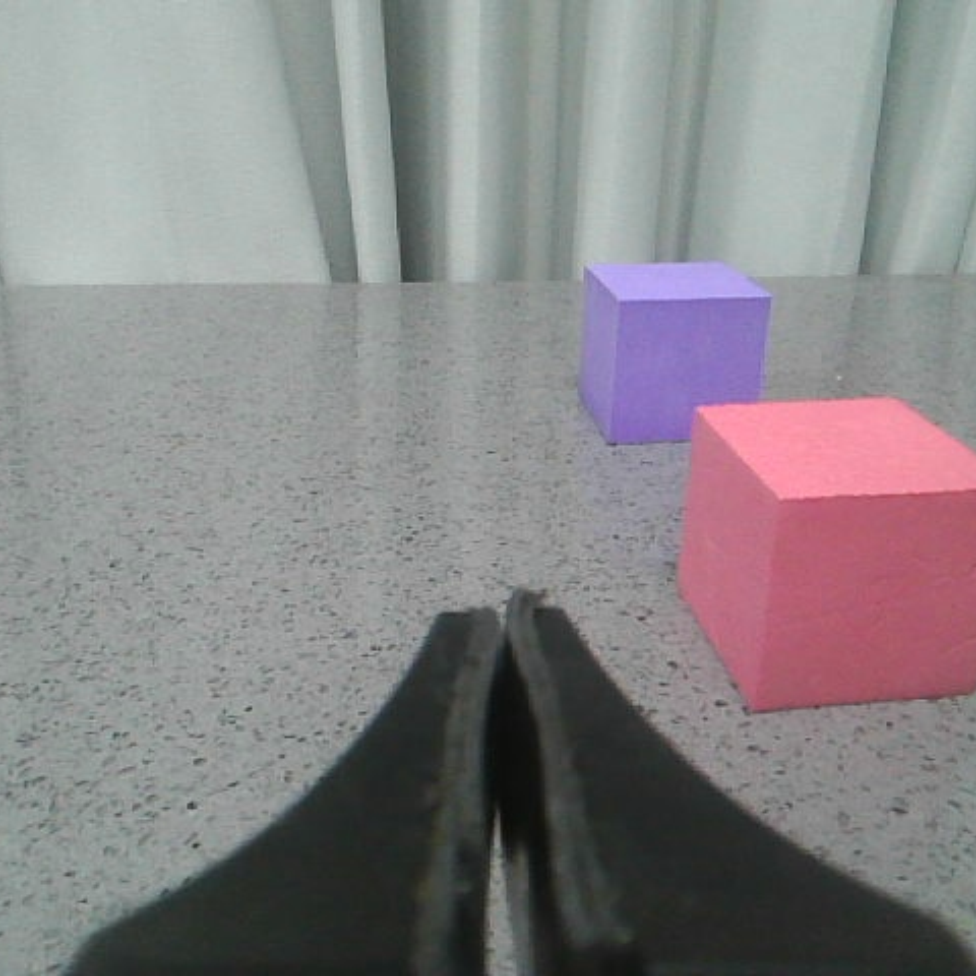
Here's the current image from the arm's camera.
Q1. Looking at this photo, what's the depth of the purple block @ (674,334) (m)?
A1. 0.383 metres.

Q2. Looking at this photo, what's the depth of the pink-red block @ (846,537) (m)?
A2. 0.230 metres.

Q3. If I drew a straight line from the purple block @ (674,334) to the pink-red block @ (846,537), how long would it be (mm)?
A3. 166 millimetres.

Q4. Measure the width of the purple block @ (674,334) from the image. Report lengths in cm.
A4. 7.7 centimetres.

